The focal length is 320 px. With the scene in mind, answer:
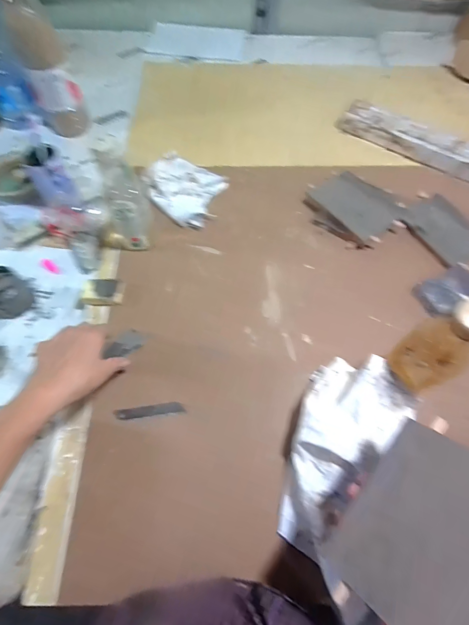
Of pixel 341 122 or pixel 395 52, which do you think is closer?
pixel 341 122

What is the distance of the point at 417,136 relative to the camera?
0.733 metres

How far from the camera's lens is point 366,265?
0.589 metres

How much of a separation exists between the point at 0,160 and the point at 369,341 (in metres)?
0.849

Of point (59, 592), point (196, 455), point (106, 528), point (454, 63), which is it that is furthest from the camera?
point (454, 63)

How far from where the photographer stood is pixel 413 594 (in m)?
0.247

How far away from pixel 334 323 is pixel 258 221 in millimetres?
333

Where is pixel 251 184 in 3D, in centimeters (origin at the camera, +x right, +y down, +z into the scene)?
(3.8, -29.4, 74.5)

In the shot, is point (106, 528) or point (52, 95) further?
point (52, 95)

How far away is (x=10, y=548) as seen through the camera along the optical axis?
14.18 inches

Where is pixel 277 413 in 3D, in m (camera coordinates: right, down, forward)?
(0.074, 0.176, 0.566)

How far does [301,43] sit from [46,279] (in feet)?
3.503

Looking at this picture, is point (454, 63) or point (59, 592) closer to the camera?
point (59, 592)

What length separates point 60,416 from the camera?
46.3 centimetres

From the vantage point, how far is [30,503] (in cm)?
38.7

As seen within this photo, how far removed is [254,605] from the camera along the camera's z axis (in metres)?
0.322

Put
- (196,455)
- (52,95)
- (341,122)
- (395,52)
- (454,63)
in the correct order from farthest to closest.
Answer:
(395,52) → (454,63) → (341,122) → (52,95) → (196,455)

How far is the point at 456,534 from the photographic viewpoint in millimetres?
253

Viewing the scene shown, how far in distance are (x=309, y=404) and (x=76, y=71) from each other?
98.9 centimetres

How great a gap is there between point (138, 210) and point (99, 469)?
404 millimetres

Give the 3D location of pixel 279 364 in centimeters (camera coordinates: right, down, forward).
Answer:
(7.9, 9.1, 57.3)

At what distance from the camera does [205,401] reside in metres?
0.547

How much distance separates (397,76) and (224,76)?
535mm
